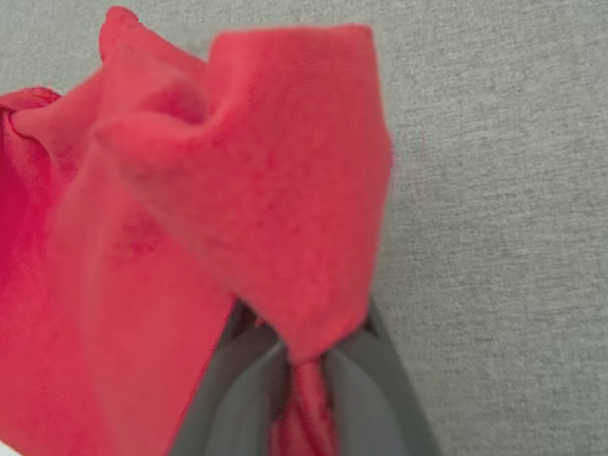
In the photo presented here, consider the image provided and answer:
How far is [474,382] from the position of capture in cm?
16.5

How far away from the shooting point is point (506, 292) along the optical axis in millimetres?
170

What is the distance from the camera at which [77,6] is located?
0.304 metres

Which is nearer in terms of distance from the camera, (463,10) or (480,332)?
(480,332)

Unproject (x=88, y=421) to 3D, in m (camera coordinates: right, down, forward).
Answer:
(-0.065, 0.059, 0.167)

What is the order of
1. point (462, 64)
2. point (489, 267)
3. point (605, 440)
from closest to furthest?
1. point (605, 440)
2. point (489, 267)
3. point (462, 64)

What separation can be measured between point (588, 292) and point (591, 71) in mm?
75

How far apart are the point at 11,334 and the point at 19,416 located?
0.088ft

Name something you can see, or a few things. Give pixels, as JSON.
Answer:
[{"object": "garment", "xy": [56, 256]}]

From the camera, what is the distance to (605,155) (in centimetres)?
17.3

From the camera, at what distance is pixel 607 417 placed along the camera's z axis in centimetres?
15.1

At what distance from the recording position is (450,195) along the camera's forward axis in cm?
18.5

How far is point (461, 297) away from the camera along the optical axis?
0.568ft

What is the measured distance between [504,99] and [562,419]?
4.04 inches

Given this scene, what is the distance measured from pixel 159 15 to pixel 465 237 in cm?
19.1

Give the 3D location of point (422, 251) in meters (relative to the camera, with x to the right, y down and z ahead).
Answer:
(0.038, 0.008, 0.182)

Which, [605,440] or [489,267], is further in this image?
[489,267]

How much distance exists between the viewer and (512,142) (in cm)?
18.5
